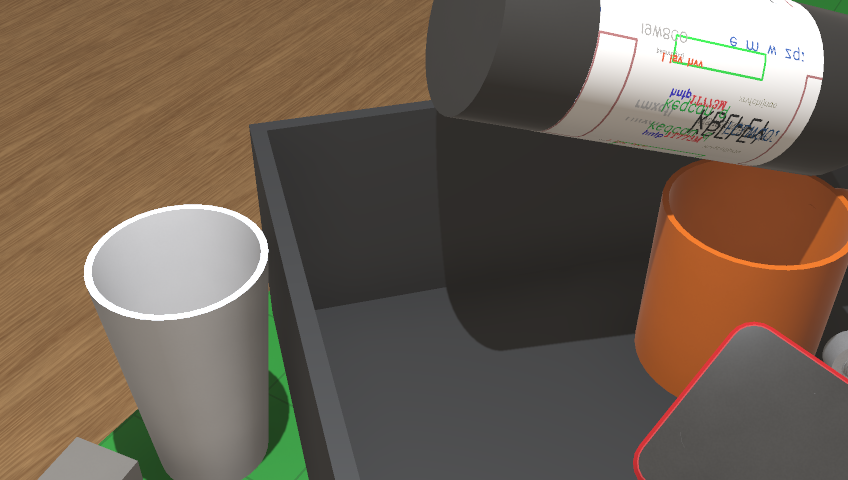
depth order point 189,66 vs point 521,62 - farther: Point 189,66.
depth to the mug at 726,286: 0.427 meters.
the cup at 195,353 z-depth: 0.375 meters.
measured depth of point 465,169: 0.496 meters.
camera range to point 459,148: 0.487 meters.
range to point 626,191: 0.535 meters.
